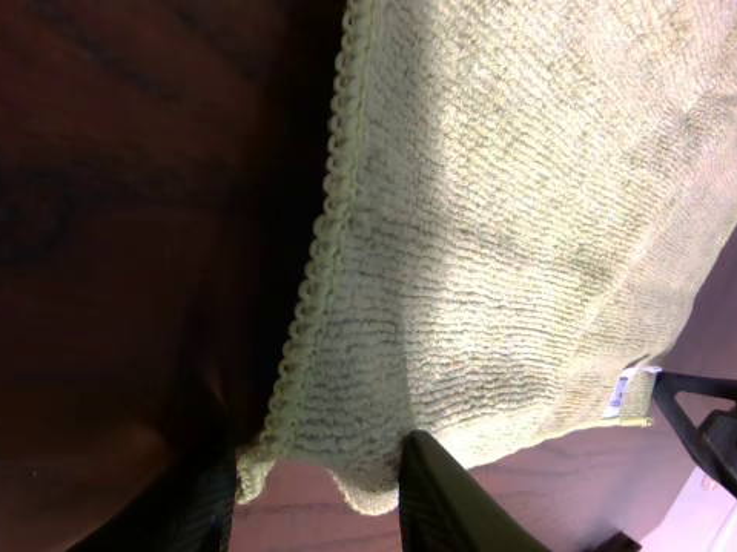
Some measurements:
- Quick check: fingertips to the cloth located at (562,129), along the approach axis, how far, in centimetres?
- 5.6 centimetres
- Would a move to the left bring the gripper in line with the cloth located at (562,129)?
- No
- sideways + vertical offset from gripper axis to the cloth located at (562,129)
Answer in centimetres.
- 6.3 centimetres right / 5.1 centimetres up
